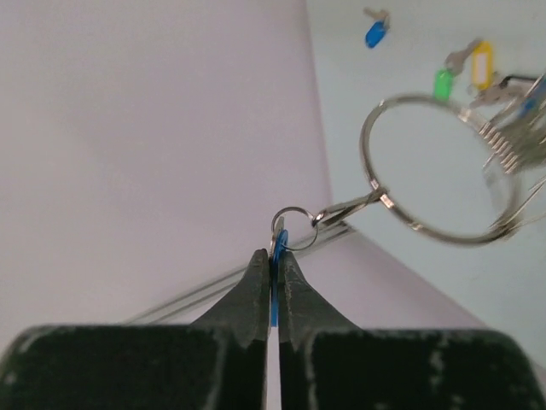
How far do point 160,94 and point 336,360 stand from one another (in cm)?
63.3

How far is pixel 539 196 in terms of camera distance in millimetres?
382

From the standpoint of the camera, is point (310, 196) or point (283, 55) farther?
point (310, 196)

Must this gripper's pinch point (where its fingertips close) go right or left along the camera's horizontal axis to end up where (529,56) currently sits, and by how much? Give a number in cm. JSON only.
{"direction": "right", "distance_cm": 24.2}

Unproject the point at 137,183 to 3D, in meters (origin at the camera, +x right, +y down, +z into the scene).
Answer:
(-0.235, -0.038, 0.645)

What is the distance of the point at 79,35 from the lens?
0.526 m

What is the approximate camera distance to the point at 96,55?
545 millimetres

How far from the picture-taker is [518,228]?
0.422 m

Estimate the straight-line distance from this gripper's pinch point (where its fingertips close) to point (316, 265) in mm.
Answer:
681

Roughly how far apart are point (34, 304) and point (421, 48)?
740 mm

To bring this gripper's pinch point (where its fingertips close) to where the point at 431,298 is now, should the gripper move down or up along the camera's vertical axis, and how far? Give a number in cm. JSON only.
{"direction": "down", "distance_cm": 15.5}

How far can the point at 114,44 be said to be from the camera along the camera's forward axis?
548mm

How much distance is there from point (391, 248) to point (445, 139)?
278mm

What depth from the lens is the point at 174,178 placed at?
2.198ft

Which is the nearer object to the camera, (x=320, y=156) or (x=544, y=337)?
(x=544, y=337)

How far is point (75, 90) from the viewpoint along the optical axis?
0.551m

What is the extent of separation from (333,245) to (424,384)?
2.762 ft

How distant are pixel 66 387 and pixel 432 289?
2.438 ft

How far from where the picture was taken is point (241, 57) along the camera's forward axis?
63.4cm

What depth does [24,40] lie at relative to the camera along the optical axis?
1.646 feet

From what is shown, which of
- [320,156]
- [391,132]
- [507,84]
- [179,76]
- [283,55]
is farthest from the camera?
[320,156]

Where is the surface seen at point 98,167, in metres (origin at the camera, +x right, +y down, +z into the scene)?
(-0.287, -0.061, 0.608)

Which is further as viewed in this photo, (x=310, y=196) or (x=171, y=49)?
(x=310, y=196)

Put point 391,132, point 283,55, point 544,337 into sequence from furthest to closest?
point 283,55 > point 391,132 > point 544,337

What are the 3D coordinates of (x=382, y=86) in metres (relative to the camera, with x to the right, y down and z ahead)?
(0.164, -0.176, 0.543)

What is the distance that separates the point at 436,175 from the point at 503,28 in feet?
0.676

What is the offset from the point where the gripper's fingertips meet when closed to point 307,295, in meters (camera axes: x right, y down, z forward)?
(0.007, 0.003, -0.058)
